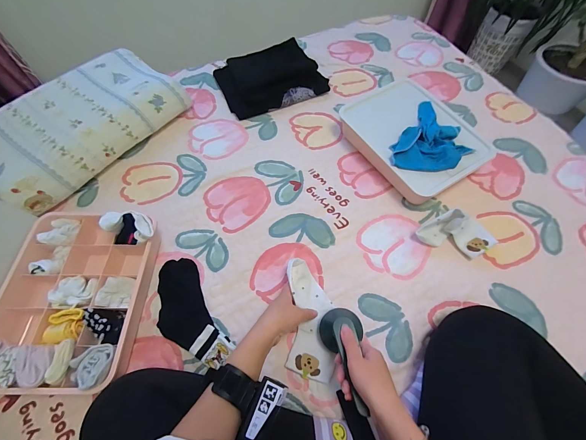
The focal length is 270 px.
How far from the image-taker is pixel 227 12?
223.2 centimetres

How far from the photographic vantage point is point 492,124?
733 mm

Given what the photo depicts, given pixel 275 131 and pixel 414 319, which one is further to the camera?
pixel 275 131

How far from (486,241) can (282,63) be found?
689 millimetres

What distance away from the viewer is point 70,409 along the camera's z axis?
0.45 m

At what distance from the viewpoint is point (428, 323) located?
49.4 centimetres

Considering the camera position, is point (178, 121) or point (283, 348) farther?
point (178, 121)

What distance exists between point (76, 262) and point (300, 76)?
71.0 centimetres

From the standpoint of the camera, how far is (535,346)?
0.39 metres

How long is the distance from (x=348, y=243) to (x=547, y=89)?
4.568 feet

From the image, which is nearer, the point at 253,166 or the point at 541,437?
the point at 541,437

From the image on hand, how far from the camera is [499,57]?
133.0cm

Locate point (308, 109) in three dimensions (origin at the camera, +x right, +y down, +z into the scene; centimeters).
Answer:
(4.4, -30.8, 75.9)

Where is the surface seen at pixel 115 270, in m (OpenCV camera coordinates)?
(-0.347, 0.099, 0.537)

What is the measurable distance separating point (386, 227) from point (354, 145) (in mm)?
239

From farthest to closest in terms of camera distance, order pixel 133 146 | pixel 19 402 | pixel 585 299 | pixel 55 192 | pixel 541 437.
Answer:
pixel 133 146 → pixel 55 192 → pixel 585 299 → pixel 19 402 → pixel 541 437

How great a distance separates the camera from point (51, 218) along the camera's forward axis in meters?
0.54

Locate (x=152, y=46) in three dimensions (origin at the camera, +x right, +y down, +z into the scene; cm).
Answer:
(-103.4, -127.2, 200.8)

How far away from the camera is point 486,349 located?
41.6 centimetres

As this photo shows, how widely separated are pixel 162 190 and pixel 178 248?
0.530 ft

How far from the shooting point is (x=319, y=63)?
0.85 m

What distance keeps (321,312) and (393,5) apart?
1806 millimetres

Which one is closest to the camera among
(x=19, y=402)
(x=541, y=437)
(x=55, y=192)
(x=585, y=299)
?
(x=541, y=437)
